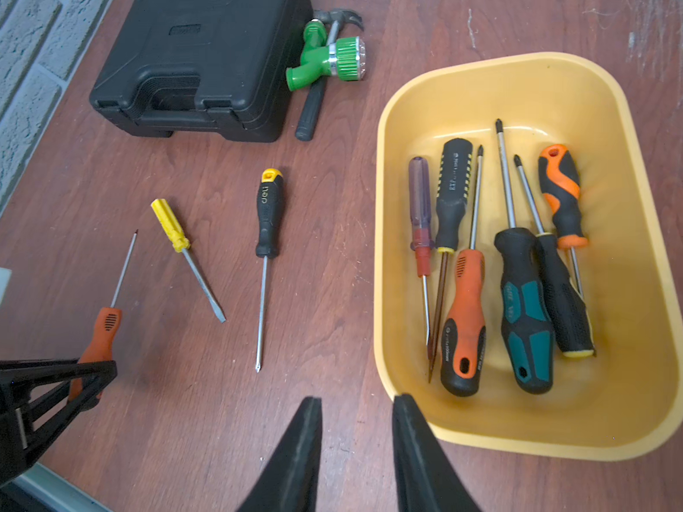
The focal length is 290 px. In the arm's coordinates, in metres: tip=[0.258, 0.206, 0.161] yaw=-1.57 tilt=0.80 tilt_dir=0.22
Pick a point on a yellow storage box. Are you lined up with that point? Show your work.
Yellow storage box: at (542, 92)
Where the gripper would land if lowered straight down: (392, 384)
Offset right in the image ≈ 0.123 m
Offset up in the image ≈ 0.200 m
Image right, in the arm's axes = (cos(yaw), sin(yaw)) = (cos(-1.57), sin(-1.57)) = (0.001, -1.000)
Image up, in the arm's axes = (-sin(yaw), cos(yaw)) = (1.000, 0.001)
Move = offset right * image right + offset up * image up = 0.123 * (0.001, -1.000) + 0.200 * (1.000, 0.001) = (0.200, -0.123) m
Target = tip + move = (0.258, 0.206) + (0.200, -0.123) = (0.458, 0.083) m
Length of the move = sqrt(0.200^2 + (-0.123)^2) = 0.235 m
Lined up (within 0.02 m)? 0.235 >= 0.02, so no
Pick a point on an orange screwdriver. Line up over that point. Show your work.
Orange screwdriver: at (105, 325)
Where the gripper would land if lowered straight down: (392, 384)
Offset right in the image ≈ -0.293 m
Offset up in the image ≈ 0.037 m
Image right, in the arm's axes = (cos(yaw), sin(yaw)) = (cos(-1.57), sin(-1.57)) = (0.001, -1.000)
Image up, in the arm's axes = (-sin(yaw), cos(yaw)) = (1.000, 0.001)
Move = offset right * image right + offset up * image up = -0.293 * (0.001, -1.000) + 0.037 * (1.000, 0.001) = (0.037, 0.293) m
Target = tip + move = (0.258, 0.206) + (0.037, 0.293) = (0.295, 0.499) m
Length of the move = sqrt(0.037^2 + 0.293^2) = 0.295 m
Lined up before moving (within 0.02 m)? 0.295 >= 0.02, so no
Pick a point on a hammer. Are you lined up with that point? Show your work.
Hammer: at (313, 107)
Where the gripper would land if lowered straight down: (392, 384)
Offset right in the image ≈ -0.087 m
Offset up in the image ≈ 0.258 m
Image right, in the arm's axes = (cos(yaw), sin(yaw)) = (cos(-1.57), sin(-1.57)) = (0.001, -1.000)
Image up, in the arm's axes = (-sin(yaw), cos(yaw)) = (1.000, 0.001)
Move = offset right * image right + offset up * image up = -0.087 * (0.001, -1.000) + 0.258 * (1.000, 0.001) = (0.258, 0.087) m
Target = tip + move = (0.258, 0.206) + (0.258, 0.087) = (0.516, 0.293) m
Length of the move = sqrt(0.258^2 + 0.087^2) = 0.272 m
Lined up (within 0.02 m)? 0.272 >= 0.02, so no
